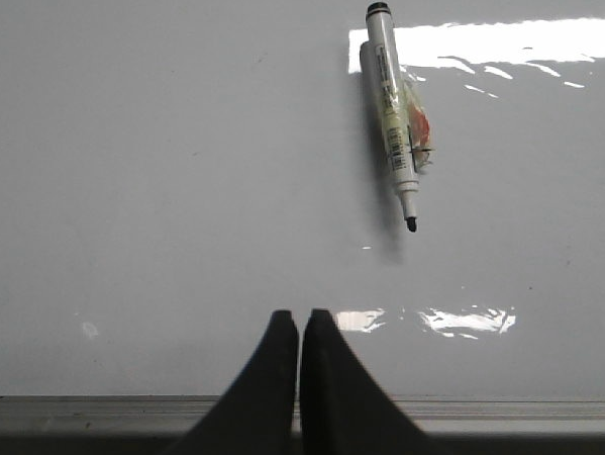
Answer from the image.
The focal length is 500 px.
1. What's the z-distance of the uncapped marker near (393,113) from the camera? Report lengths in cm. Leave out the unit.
27.3
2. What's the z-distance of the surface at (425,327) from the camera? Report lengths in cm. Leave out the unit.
26.9
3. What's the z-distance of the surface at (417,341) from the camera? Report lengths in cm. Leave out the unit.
26.8
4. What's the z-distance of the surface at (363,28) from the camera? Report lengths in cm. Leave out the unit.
31.0
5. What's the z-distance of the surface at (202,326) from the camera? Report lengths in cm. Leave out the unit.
26.9
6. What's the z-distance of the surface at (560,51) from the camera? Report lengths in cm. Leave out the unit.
30.5
